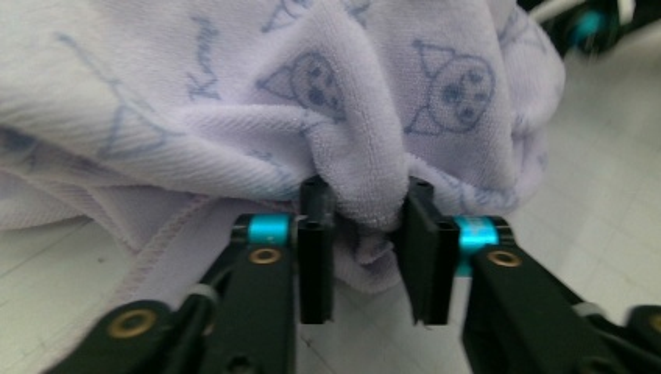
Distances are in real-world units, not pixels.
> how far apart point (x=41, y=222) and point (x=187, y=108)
About 85 millimeters
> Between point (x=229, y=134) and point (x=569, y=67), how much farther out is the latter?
About 104 millimeters
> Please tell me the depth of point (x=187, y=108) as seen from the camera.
About 89 millimeters
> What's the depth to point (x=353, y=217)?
About 90 millimeters
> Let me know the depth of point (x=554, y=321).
About 54 millimeters
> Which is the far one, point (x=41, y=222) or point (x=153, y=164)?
Point (x=41, y=222)
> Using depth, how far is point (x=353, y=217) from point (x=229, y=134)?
About 39 millimeters
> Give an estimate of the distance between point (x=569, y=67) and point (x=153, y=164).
About 223 millimeters
